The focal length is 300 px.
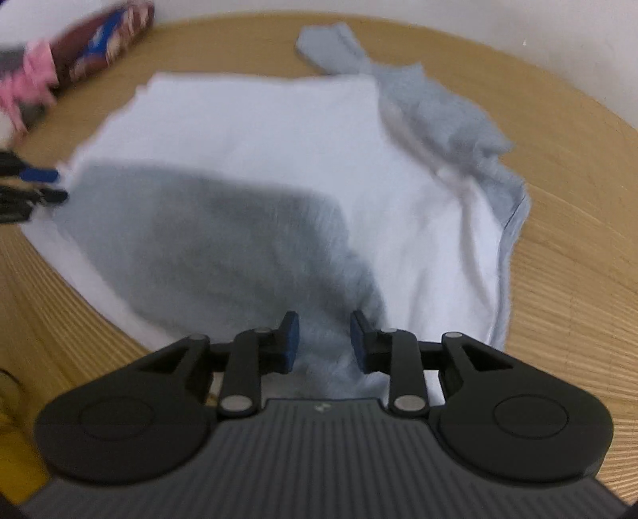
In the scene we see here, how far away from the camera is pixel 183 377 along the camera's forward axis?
0.07 m

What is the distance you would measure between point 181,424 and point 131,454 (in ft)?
0.04

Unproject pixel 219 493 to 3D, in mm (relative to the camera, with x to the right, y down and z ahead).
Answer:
(-16, 34, 35)

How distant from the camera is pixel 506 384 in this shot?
6.0 cm

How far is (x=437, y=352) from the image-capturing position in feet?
0.30

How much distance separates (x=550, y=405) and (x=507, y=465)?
2.3 cm

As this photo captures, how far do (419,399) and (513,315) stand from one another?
12.0cm

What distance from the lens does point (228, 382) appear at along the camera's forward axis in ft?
0.22

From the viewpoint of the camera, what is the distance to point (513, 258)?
0.16 m

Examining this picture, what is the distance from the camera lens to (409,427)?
0.05 metres

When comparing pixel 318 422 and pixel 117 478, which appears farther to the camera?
pixel 318 422

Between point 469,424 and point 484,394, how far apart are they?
12mm

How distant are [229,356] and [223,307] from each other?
0.259 ft

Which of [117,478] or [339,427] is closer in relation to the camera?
[117,478]

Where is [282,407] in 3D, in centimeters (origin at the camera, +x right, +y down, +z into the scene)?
(-0.9, 2.8, 6.0)

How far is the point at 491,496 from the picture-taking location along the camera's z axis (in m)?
0.03

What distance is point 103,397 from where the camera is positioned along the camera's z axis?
52mm

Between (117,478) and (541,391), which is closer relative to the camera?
(117,478)

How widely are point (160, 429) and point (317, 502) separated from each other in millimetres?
34

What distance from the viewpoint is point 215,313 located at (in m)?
0.16

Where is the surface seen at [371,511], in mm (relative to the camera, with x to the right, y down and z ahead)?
(7, 34, 33)
